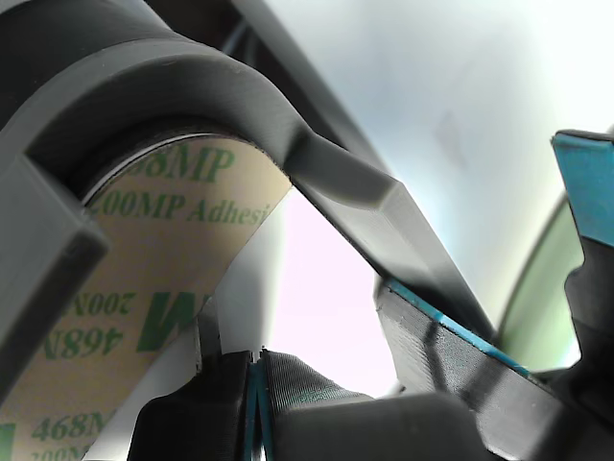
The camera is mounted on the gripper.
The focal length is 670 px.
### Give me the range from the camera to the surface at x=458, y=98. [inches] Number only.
12.8

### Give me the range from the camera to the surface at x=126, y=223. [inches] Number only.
3.5

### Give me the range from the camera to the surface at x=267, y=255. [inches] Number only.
4.6

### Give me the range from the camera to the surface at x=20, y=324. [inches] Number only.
2.7

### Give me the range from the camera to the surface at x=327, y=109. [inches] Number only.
10.8

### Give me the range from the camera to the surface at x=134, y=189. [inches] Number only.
3.5

